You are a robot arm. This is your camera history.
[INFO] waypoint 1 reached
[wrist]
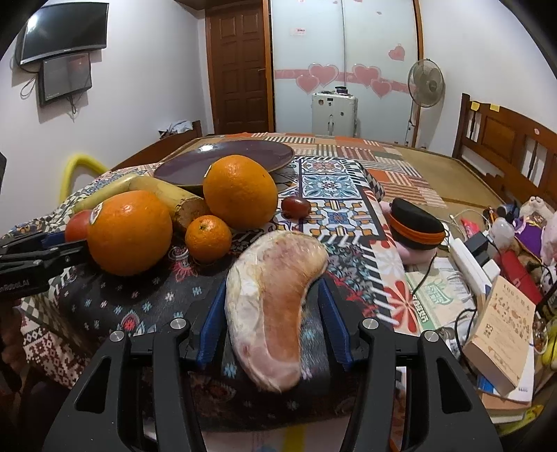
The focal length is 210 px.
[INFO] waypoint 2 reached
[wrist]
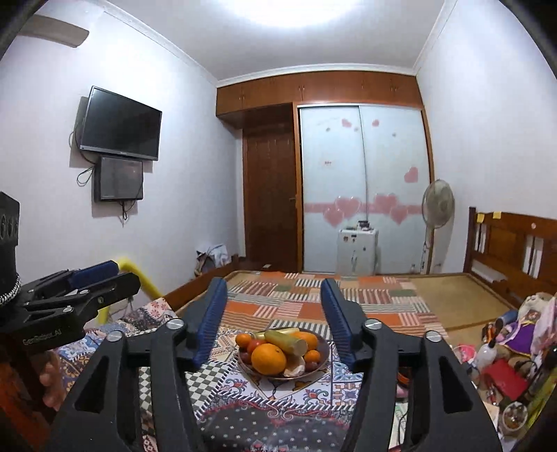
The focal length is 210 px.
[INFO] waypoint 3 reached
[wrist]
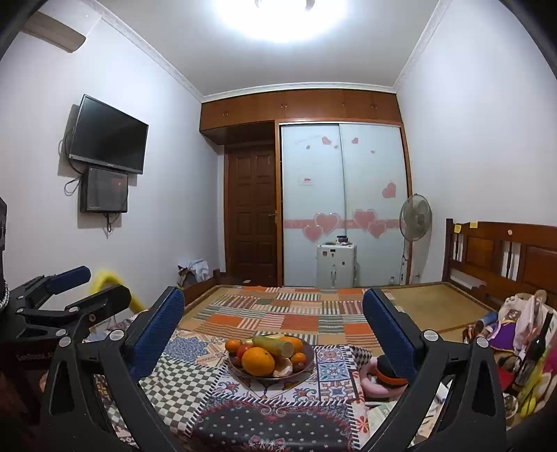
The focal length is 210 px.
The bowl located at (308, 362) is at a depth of 39.9 centimetres.
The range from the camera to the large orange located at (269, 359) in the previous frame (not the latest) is 33.4 centimetres.
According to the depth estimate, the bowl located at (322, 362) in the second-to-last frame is 36.3 centimetres from the camera.
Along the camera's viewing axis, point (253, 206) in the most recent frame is 308.2 centimetres out.
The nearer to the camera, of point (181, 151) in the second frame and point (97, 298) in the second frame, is point (97, 298) in the second frame.
